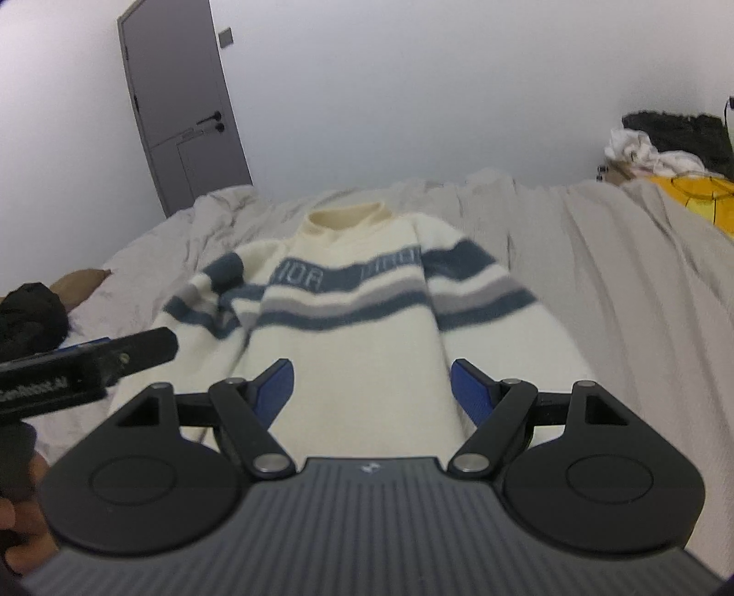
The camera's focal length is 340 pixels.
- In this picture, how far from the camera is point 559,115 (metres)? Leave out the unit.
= 0.93
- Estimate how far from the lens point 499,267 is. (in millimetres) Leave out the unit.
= 449
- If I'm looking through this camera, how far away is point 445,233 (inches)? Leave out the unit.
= 22
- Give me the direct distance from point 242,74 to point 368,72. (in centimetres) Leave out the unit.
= 65
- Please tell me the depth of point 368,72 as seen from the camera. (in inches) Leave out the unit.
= 43
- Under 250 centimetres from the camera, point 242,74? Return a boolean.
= true
